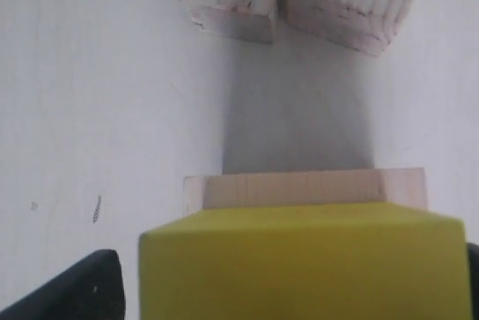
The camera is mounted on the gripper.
Q: For the longest reach from an image edge to the yellow cube at (349, 293), should the arm enter from the left or right edge?
A: left
Q: In a camera coordinate system whose z axis points into the scene, would the yellow cube at (349, 293) sit at a lower z than the large pale wood cube at (353, 4)?
A: yes
